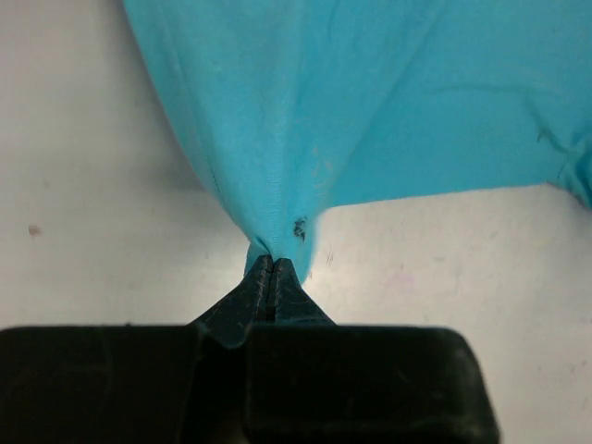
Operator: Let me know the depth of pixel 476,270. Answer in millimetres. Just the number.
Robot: 325
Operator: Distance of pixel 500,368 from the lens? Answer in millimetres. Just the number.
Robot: 355
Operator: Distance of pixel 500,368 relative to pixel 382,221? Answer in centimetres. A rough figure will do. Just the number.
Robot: 21
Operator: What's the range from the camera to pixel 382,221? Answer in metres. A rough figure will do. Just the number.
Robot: 0.29
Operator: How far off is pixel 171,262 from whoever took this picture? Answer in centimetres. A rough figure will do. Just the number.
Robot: 25
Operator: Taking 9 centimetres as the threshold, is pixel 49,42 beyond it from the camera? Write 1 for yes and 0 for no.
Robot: 1
